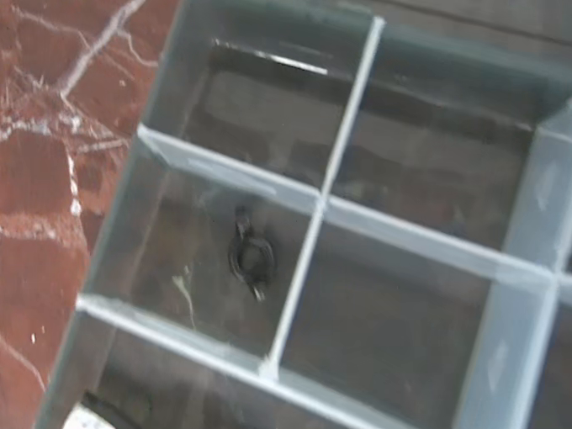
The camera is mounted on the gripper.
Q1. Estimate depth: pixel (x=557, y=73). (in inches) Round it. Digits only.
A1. 9

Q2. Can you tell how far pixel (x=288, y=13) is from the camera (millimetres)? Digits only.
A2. 233

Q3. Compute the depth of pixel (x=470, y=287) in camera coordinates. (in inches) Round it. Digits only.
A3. 10

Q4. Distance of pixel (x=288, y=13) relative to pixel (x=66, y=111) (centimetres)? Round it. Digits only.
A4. 12

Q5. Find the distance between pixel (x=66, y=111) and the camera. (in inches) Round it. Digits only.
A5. 11

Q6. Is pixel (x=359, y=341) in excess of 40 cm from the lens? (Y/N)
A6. N

